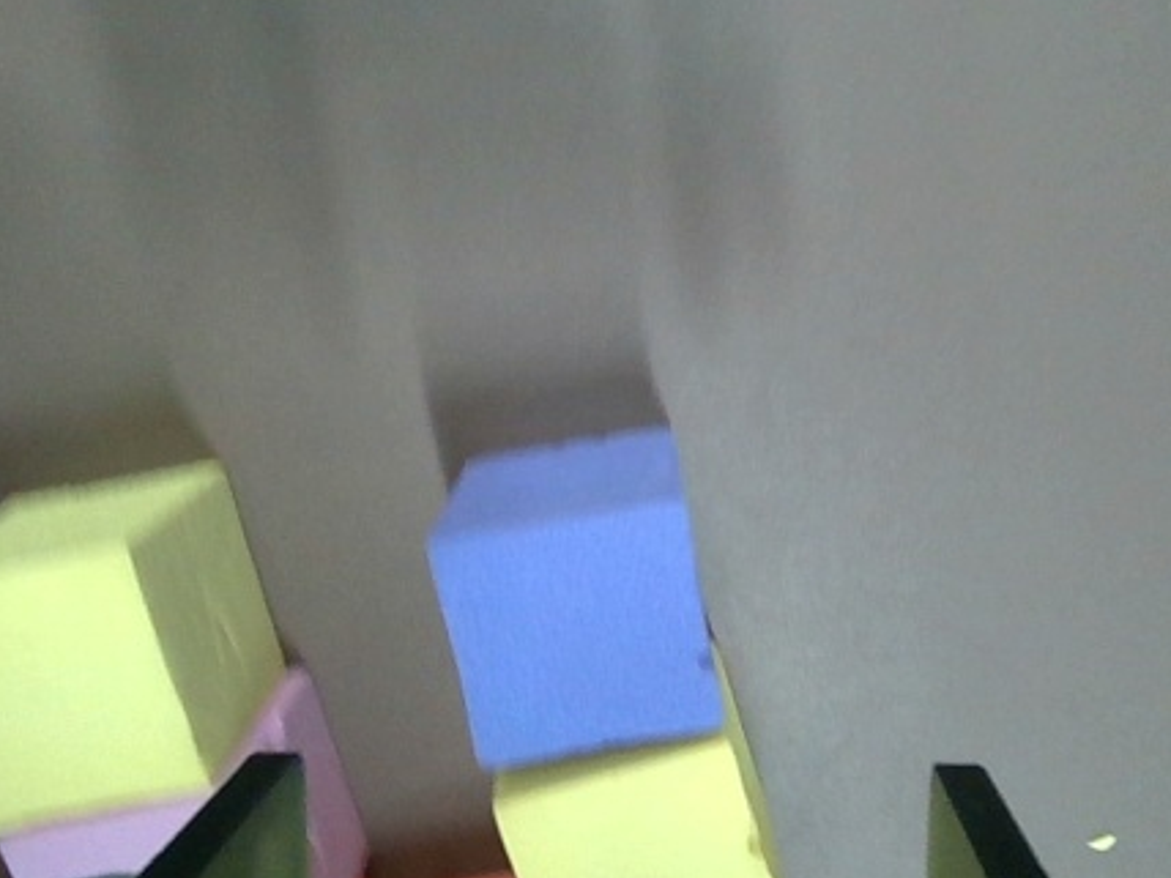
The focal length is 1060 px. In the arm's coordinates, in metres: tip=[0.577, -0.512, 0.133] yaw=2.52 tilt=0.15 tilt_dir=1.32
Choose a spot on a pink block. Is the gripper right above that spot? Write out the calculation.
Pink block: pixel (110, 843)
Where the gripper would land: (622, 619)
Offset right in the picture: about -0.124 m
Offset up in the picture: about -0.055 m
Picture right, in the arm's axes = (cos(yaw), sin(yaw)) = (cos(2.52), sin(2.52)) = (-0.813, 0.582)
Picture up, in the arm's axes = (-sin(yaw), cos(yaw)) = (-0.582, -0.813)
Move = offset right * picture right + offset up * picture up = -0.124 * (-0.813, 0.582) + (-0.055) * (-0.582, -0.813) = (0.133, -0.027) m
Target = tip + move = (0.577, -0.512) + (0.133, -0.027) = (0.710, -0.539) m
Distance to move = sqrt(0.133^2 + (-0.027)^2) = 0.136 m
Lined up (within 0.02 m)? 0.136 >= 0.02, so no
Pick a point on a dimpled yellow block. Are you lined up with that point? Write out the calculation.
Dimpled yellow block: pixel (86, 649)
Where the gripper would land: (622, 619)
Offset right in the picture: about -0.122 m
Offset up in the picture: about -0.005 m
Picture right, in the arm's axes = (cos(yaw), sin(yaw)) = (cos(2.52), sin(2.52)) = (-0.813, 0.582)
Picture up, in the arm's axes = (-sin(yaw), cos(yaw)) = (-0.582, -0.813)
Move = offset right * picture right + offset up * picture up = -0.122 * (-0.813, 0.582) + (-0.005) * (-0.582, -0.813) = (0.102, -0.067) m
Target = tip + move = (0.577, -0.512) + (0.102, -0.067) = (0.679, -0.579) m
Distance to move = sqrt(0.102^2 + (-0.067)^2) = 0.122 m
Lined up (within 0.02 m)? 0.122 >= 0.02, so no
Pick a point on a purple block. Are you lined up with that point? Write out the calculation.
Purple block: pixel (559, 542)
Where the gripper would land: (622, 619)
Offset right in the picture: about -0.013 m
Offset up in the picture: about 0.019 m
Picture right, in the arm's axes = (cos(yaw), sin(yaw)) = (cos(2.52), sin(2.52)) = (-0.813, 0.582)
Picture up, in the arm's axes = (-sin(yaw), cos(yaw)) = (-0.582, -0.813)
Move = offset right * picture right + offset up * picture up = -0.013 * (-0.813, 0.582) + 0.019 * (-0.582, -0.813) = (0.000, -0.023) m
Target = tip + move = (0.577, -0.512) + (0.000, -0.023) = (0.577, -0.535) m
Distance to move = sqrt(0.000^2 + (-0.023)^2) = 0.023 m
Lined up (within 0.02 m)? 0.023 >= 0.02, so no
